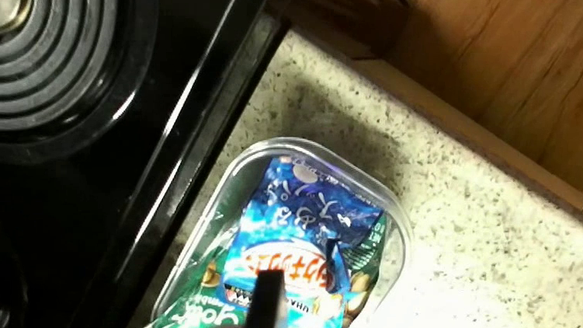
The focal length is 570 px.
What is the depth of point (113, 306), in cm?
43.3
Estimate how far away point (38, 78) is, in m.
0.372
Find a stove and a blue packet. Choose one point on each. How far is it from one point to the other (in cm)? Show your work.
Stove: pixel (49, 72), depth ≈ 37.0 cm
Blue packet: pixel (307, 218), depth ≈ 34.8 cm
Gap across the image ≈ 19.4 cm
Depth gap = 37.0 − 34.8 = 2.2 cm
Distance = √(gap across the image² + depth gap²) = √(19.4² + 2.2²) = 19.5 cm
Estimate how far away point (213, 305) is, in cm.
37.5
